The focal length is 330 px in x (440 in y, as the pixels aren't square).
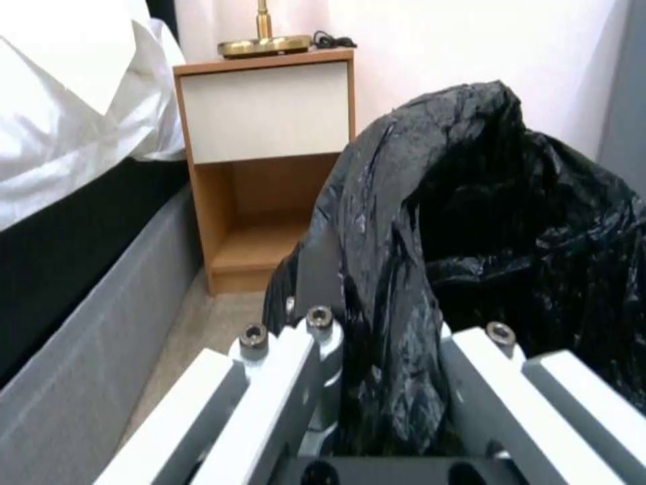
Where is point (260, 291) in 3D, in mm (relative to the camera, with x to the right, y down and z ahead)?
(-165, 98, 886)

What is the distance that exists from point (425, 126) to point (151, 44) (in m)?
0.549

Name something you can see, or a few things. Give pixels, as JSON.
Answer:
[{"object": "black bag", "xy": [404, 283]}]

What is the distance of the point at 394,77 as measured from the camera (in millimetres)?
1021

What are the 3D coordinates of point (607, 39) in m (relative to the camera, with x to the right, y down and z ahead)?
(0.858, -0.458, 0.979)

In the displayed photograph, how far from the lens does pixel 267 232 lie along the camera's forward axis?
0.999 meters

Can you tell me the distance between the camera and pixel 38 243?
1.513ft

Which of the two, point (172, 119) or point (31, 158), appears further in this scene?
point (172, 119)

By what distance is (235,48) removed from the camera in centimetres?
74.3

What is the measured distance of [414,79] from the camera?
3.352ft

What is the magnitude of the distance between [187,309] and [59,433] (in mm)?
402

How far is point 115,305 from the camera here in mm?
577

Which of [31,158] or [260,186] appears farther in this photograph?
[260,186]

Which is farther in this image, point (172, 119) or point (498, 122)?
point (172, 119)

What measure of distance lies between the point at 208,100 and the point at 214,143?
0.072 meters

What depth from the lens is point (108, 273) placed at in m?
0.606

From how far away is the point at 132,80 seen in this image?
527 millimetres

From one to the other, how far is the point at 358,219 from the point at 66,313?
22.81 inches
